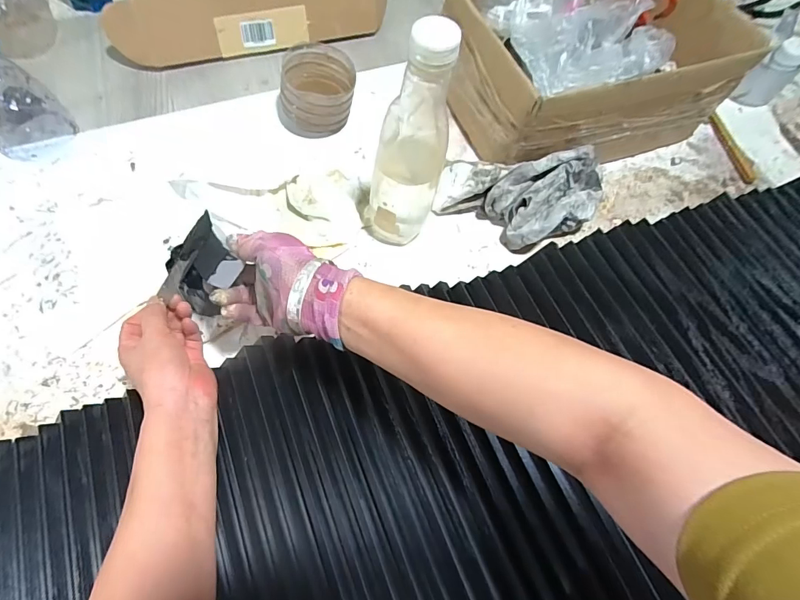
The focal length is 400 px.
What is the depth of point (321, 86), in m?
0.54
